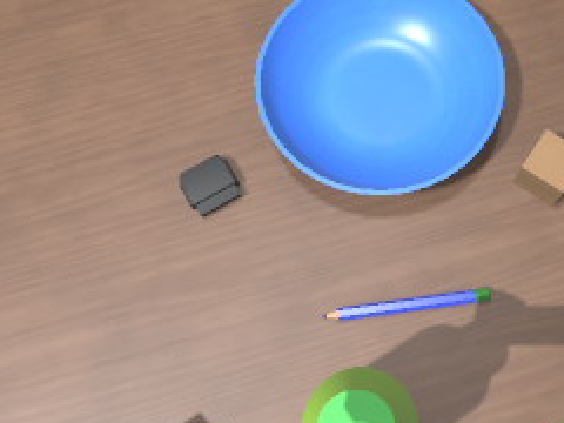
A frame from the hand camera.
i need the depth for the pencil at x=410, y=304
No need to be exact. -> ~36 cm
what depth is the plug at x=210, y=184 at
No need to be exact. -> ~40 cm
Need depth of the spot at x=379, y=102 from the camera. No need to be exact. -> ~40 cm
